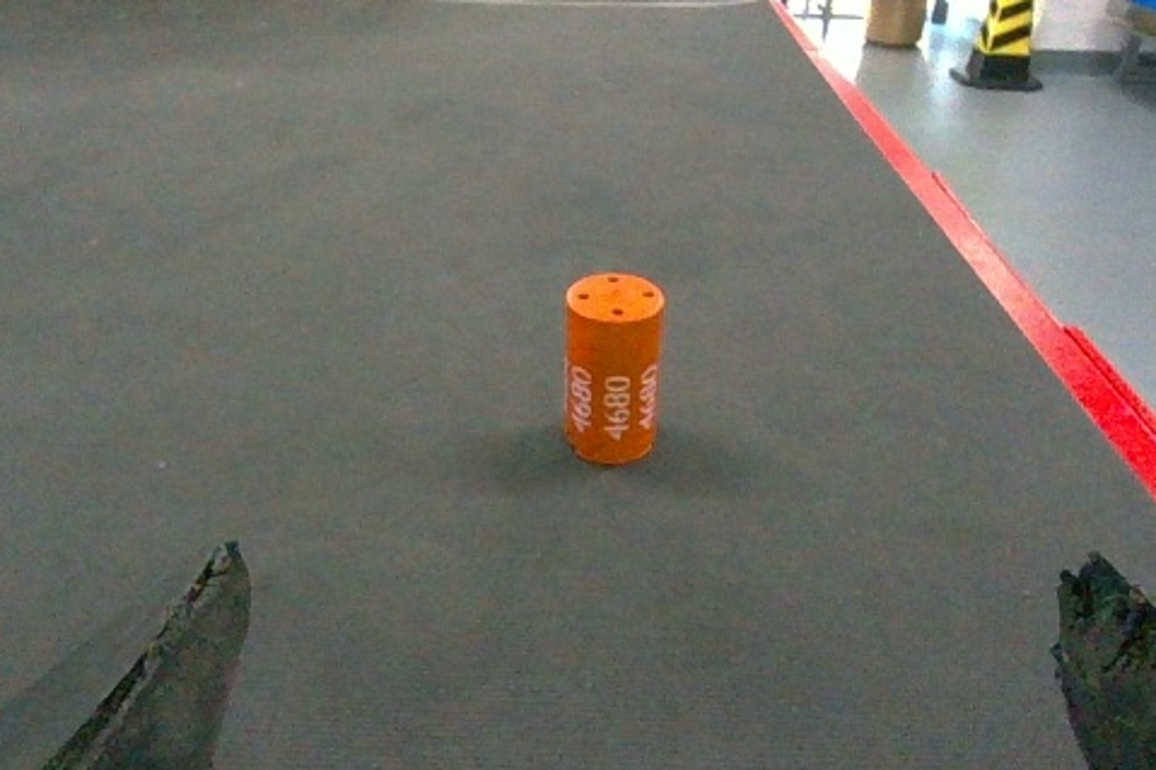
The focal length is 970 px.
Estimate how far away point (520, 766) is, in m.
0.32
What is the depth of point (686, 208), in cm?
75.2
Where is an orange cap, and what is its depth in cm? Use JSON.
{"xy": [616, 368], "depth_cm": 43.2}
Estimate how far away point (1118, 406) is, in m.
0.51
